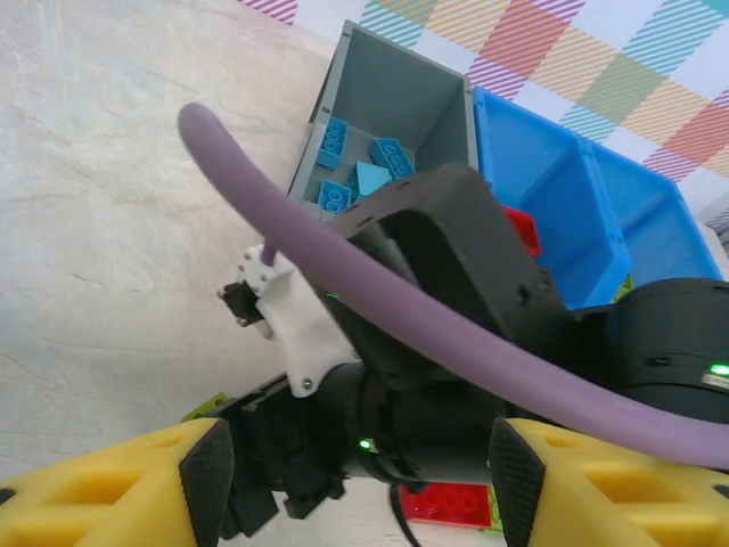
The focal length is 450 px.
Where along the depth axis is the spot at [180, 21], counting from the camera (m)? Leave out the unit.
0.551

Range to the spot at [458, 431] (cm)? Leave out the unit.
15.3

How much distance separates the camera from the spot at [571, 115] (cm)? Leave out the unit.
70.3

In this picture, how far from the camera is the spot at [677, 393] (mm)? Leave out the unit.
109

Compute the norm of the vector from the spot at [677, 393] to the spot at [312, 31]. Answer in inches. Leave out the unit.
26.6

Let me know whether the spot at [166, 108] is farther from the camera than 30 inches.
no

